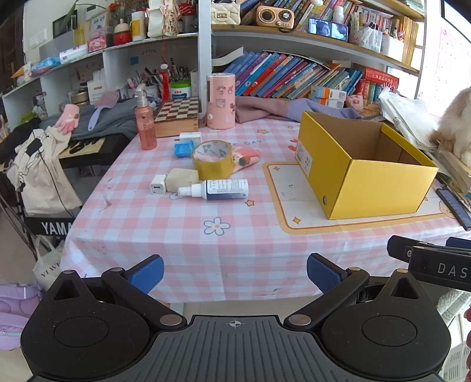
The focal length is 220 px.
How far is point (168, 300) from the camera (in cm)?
43.4
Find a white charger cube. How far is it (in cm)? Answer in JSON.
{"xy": [158, 184], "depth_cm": 36.9}
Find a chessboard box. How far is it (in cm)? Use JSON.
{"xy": [177, 116], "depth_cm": 57.9}
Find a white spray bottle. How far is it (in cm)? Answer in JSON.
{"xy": [218, 189], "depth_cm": 35.5}
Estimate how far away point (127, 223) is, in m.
0.326
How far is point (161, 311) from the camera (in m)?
0.064
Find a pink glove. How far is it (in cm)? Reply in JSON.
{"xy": [249, 156], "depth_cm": 45.0}
